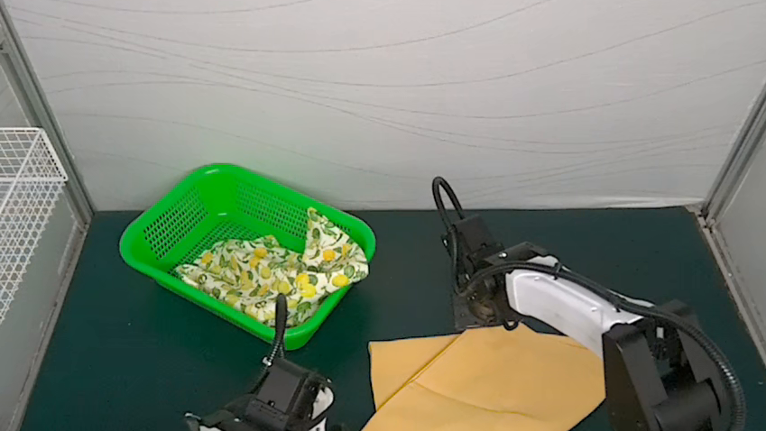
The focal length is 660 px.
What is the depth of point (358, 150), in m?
1.152
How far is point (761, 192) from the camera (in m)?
1.151
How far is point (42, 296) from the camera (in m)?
1.156
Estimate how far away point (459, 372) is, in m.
1.018
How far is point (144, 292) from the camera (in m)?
1.025
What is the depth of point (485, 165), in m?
1.211
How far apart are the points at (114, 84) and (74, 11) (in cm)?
12.8
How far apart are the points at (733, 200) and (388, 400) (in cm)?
77.2
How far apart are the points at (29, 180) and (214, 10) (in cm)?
38.4
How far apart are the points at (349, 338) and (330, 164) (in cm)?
33.6
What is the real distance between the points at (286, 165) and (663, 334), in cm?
76.3
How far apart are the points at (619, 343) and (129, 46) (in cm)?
83.4
